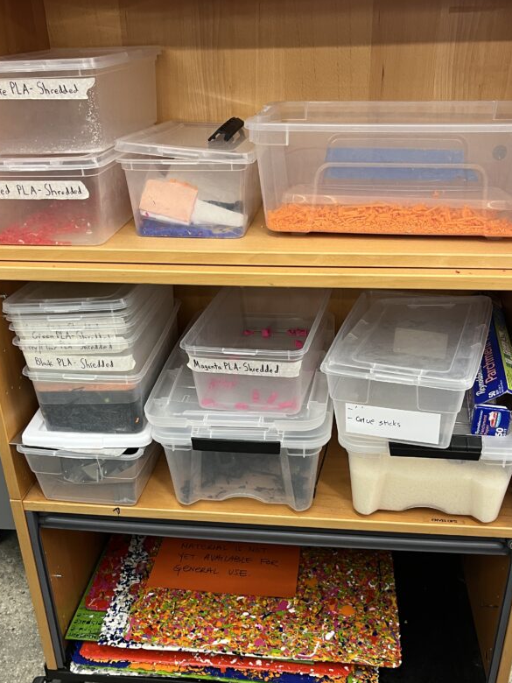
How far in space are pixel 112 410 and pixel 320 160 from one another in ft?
1.66

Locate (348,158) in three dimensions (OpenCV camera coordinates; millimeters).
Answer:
(130, -256, 941)

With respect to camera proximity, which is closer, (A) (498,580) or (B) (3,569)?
(A) (498,580)

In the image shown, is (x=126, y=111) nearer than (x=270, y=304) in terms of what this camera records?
Yes

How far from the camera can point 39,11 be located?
1174 mm

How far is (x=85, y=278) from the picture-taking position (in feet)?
3.07

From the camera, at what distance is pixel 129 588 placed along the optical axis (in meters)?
1.34

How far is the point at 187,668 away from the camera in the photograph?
1199 mm

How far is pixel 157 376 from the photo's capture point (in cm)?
119

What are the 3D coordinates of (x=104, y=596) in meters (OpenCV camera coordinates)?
(-0.30, 0.51, 1.32)

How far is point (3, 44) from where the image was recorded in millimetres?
1067

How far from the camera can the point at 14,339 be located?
3.45 feet

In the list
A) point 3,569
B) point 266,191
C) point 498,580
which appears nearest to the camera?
point 266,191

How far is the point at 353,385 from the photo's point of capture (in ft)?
3.31

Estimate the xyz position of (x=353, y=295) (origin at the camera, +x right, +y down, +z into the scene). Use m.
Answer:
(0.19, -0.09, 1.32)

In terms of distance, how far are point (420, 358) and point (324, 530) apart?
0.32 meters

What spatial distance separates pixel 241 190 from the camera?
0.98m

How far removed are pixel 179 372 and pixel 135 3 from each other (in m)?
0.63

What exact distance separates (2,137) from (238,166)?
13.5 inches

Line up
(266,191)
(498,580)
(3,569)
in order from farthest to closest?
(3,569) > (498,580) > (266,191)

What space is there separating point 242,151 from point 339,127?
0.48ft

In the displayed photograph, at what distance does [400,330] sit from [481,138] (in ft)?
1.11
